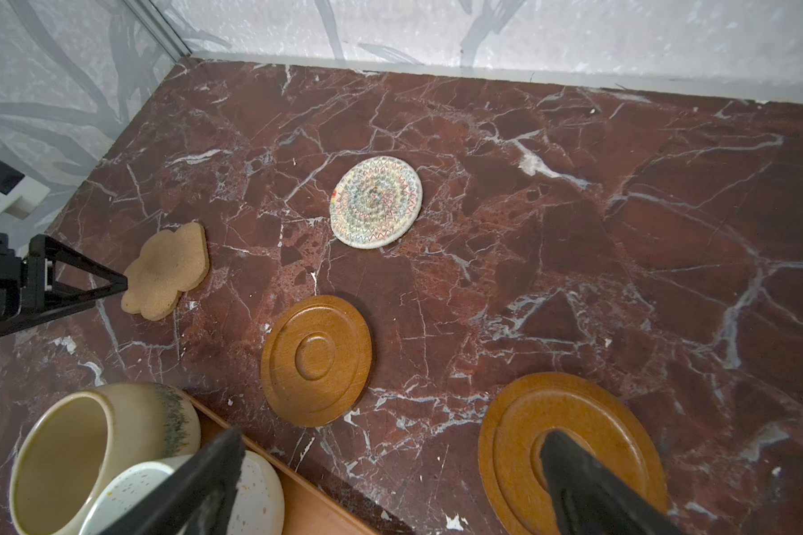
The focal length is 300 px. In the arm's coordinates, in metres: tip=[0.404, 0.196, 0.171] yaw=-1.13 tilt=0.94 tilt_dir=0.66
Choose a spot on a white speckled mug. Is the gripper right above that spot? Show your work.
White speckled mug: pixel (260, 502)
Spot straight below the gripper: (442, 430)
Offset right in the picture ≈ -0.123 m
Offset up in the picture ≈ -0.039 m
Picture right, in the arm's axes = (cos(yaw), sin(yaw)) = (cos(-1.13), sin(-1.13)) = (0.427, -0.904)
Picture up, in the arm's axes = (-sin(yaw), cos(yaw)) = (0.904, 0.427)
Move = offset right × picture right + offset up × picture up = -0.123 × (0.427, -0.904) + (-0.039) × (0.904, 0.427) = (-0.088, 0.095) m
New position = tip + move = (0.404, 0.196) + (-0.088, 0.095) = (0.316, 0.291) m
Length of the move = √((-0.088)² + 0.095²) = 0.129 m
Lined up (within 0.02 m)? 0.129 ≥ 0.02, so no
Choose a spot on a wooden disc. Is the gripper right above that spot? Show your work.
Wooden disc: pixel (316, 356)
Spot straight below the gripper: (442, 430)
Offset right in the picture ≈ -0.110 m
Offset up in the picture ≈ 0.058 m
Picture right, in the arm's axes = (cos(yaw), sin(yaw)) = (cos(-1.13), sin(-1.13)) = (0.427, -0.904)
Picture up, in the arm's axes = (-sin(yaw), cos(yaw)) = (0.904, 0.427)
Move = offset right × picture right + offset up × picture up = -0.110 × (0.427, -0.904) + 0.058 × (0.904, 0.427) = (0.005, 0.124) m
New position = tip + move = (0.404, 0.196) + (0.005, 0.124) = (0.409, 0.320) m
Length of the move = √(0.005² + 0.124²) = 0.124 m
Lined up (within 0.02 m)? 0.124 ≥ 0.02, so no
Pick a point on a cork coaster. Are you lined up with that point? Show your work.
Cork coaster: pixel (170, 265)
Spot straight below the gripper: (442, 430)
Offset right in the picture ≈ -0.316 m
Offset up in the picture ≈ 0.172 m
Picture right, in the arm's axes = (cos(yaw), sin(yaw)) = (cos(-1.13), sin(-1.13)) = (0.427, -0.904)
Picture up, in the arm's axes = (-sin(yaw), cos(yaw)) = (0.904, 0.427)
Move = offset right × picture right + offset up × picture up = -0.316 × (0.427, -0.904) + 0.172 × (0.904, 0.427) = (0.021, 0.359) m
New position = tip + move = (0.404, 0.196) + (0.021, 0.359) = (0.425, 0.555) m
Length of the move = √(0.021² + 0.359²) = 0.360 m
Lined up (within 0.02 m)? 0.360 ≥ 0.02, so no
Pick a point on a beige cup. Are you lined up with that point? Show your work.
Beige cup: pixel (117, 426)
Spot straight below the gripper: (442, 430)
Offset right in the picture ≈ -0.214 m
Offset up in the picture ≈ 0.005 m
Picture right, in the arm's axes = (cos(yaw), sin(yaw)) = (cos(-1.13), sin(-1.13)) = (0.427, -0.904)
Picture up, in the arm's axes = (-sin(yaw), cos(yaw)) = (0.904, 0.427)
Move = offset right × picture right + offset up × picture up = -0.214 × (0.427, -0.904) + 0.005 × (0.904, 0.427) = (-0.087, 0.196) m
New position = tip + move = (0.404, 0.196) + (-0.087, 0.196) = (0.317, 0.392) m
Length of the move = √((-0.087)² + 0.196²) = 0.214 m
Lined up (within 0.02 m)? 0.214 ≥ 0.02, so no
